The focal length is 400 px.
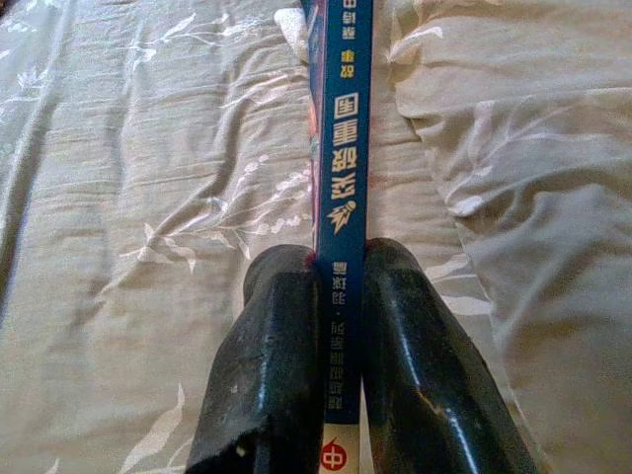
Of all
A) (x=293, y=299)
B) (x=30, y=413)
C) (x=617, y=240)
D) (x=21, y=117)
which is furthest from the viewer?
(x=21, y=117)

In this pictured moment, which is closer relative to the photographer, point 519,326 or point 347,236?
point 347,236

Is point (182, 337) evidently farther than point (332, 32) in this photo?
Yes

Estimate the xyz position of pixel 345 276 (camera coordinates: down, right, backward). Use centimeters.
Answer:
(0.9, 0.7, -8.6)

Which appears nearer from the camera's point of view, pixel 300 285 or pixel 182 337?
pixel 300 285

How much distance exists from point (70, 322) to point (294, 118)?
0.329 metres

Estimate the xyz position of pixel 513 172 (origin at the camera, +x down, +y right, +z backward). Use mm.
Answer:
(-47, 153, -298)

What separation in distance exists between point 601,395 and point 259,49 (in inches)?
21.75

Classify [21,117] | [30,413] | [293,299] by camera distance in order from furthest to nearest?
[21,117]
[30,413]
[293,299]

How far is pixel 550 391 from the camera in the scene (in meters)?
0.250

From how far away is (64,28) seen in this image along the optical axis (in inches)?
26.31

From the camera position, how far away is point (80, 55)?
0.621 meters

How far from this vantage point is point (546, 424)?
0.246 metres

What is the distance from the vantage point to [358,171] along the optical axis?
0.278 feet

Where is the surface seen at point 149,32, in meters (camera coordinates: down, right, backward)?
(-0.322, -0.259, -0.630)

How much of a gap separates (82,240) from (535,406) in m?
0.443

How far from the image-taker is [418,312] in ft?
0.223

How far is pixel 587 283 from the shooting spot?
25.0 cm

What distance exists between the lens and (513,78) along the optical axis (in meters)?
0.334

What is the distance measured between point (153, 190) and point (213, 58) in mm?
240

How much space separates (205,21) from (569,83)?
53.1 centimetres

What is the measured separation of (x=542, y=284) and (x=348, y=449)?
0.755 ft

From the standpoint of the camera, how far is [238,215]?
419 mm
